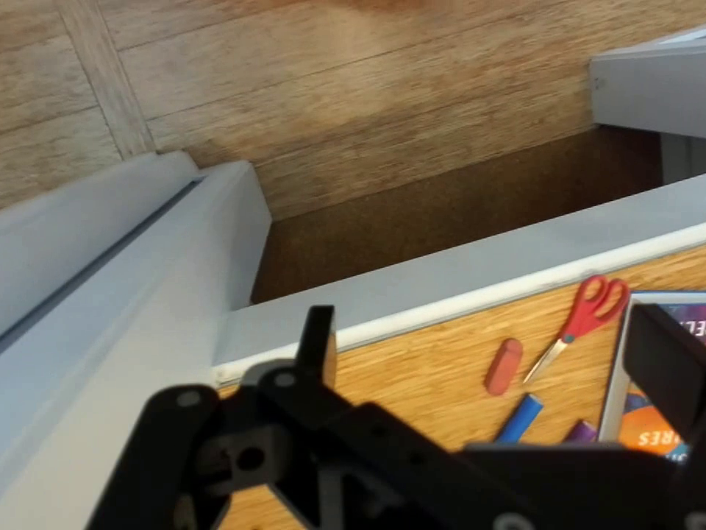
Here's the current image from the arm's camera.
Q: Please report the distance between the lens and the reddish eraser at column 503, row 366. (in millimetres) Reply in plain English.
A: In camera coordinates, the reddish eraser at column 503, row 366 has a depth of 516 millimetres.
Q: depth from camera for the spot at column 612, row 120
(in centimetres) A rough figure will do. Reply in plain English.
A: The spot at column 612, row 120 appears at a camera distance of 112 centimetres.
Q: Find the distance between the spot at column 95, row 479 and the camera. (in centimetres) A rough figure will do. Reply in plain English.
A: From where the picture was taken, the spot at column 95, row 479 is about 29 centimetres away.
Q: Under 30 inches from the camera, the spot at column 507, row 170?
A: no
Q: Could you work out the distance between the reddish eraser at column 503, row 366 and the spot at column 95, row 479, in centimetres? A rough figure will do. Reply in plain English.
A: The straight-line distance between the reddish eraser at column 503, row 366 and the spot at column 95, row 479 is 36 centimetres.
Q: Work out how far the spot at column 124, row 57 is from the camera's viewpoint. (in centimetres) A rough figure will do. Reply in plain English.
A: Seen from the camera, the spot at column 124, row 57 lies at a depth of 110 centimetres.
